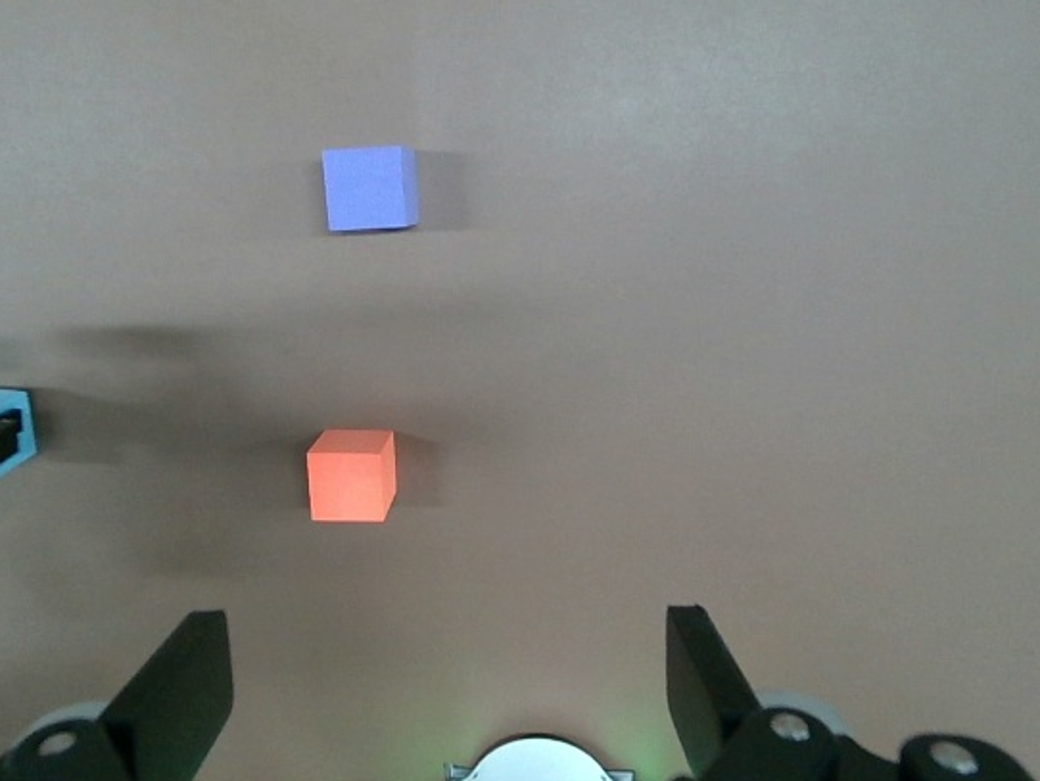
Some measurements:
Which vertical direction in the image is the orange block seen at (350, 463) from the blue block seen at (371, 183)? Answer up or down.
down
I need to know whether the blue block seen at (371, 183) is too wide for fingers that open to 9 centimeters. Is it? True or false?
False.
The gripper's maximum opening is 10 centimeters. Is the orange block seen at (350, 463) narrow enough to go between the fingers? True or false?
True.
